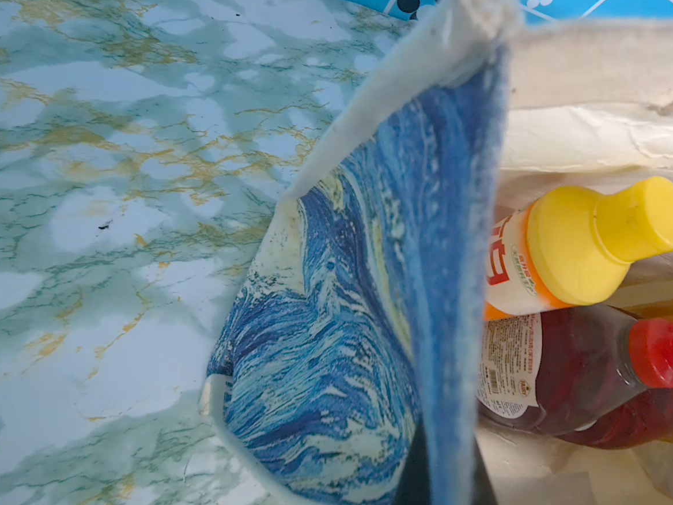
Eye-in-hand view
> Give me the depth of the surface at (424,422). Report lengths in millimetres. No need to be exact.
77 mm.
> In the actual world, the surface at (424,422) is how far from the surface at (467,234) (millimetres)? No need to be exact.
37 mm.
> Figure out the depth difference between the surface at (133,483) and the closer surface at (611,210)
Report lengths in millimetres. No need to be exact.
138 mm.
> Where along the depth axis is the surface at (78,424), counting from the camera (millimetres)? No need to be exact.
277 mm.
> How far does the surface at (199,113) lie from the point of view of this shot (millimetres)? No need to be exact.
331 mm.
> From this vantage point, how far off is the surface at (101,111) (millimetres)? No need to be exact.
315 mm.
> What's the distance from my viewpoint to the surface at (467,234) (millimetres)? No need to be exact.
62 mm.
